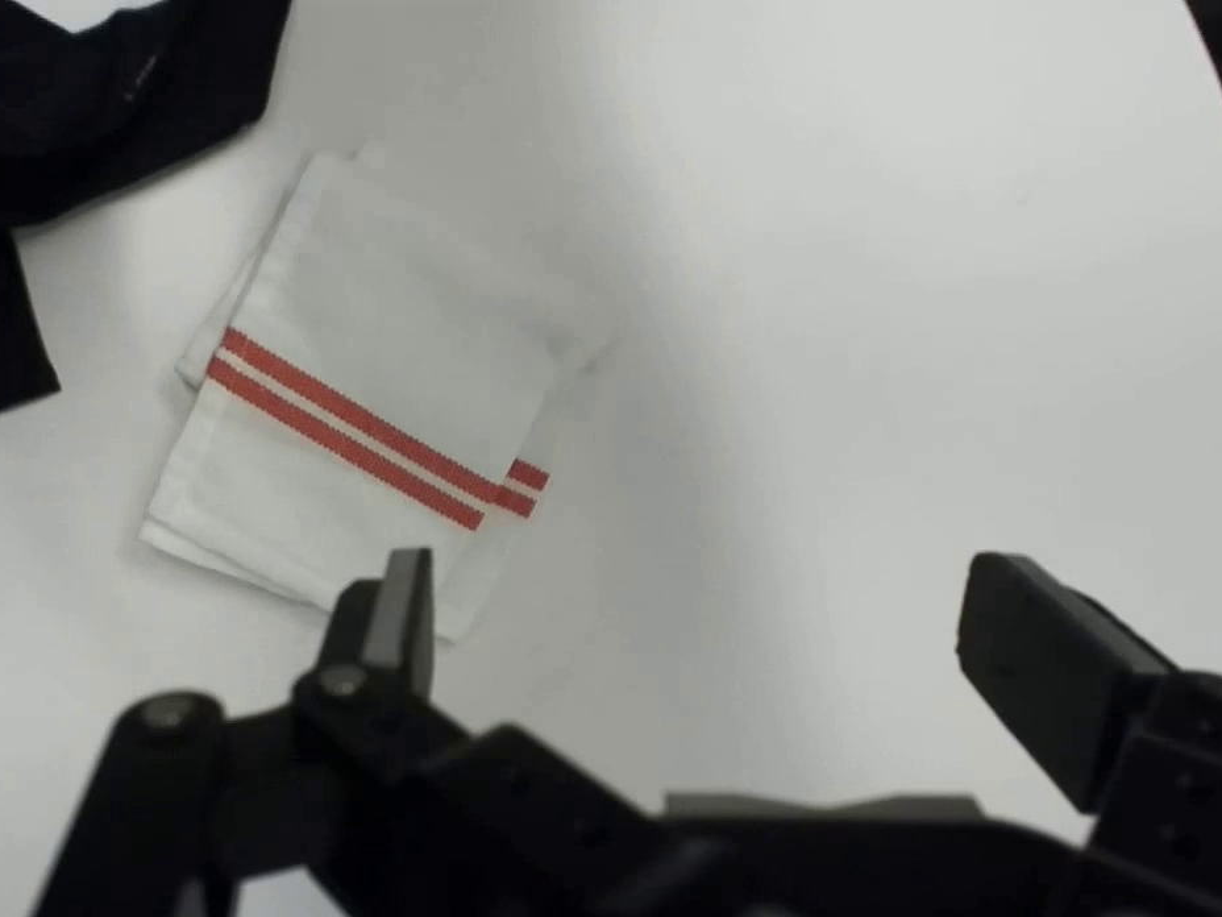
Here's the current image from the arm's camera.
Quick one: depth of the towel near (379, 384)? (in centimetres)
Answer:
44.7 centimetres
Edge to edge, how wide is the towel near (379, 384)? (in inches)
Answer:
6.7 inches
